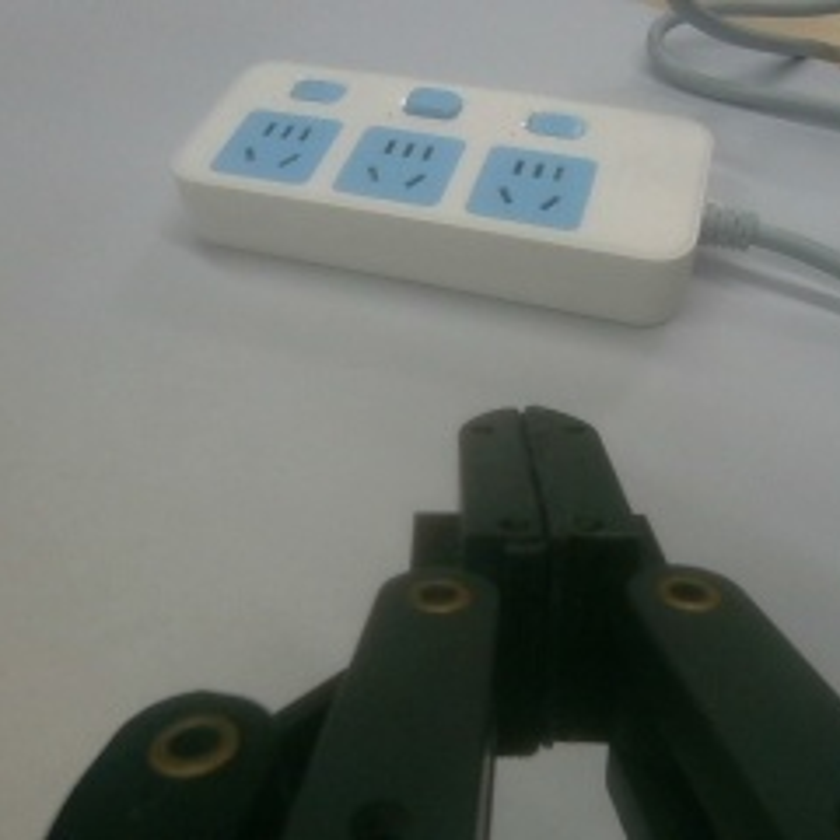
What does the power strip measure lengthwise? Somewhere around 0.163 m.
depth from camera for the small blue button at x=432, y=103 Roughly 0.252 m.
How much is the distance from the small blue button at x=432, y=103 to the power strip at x=498, y=194? About 0.049 m apart.
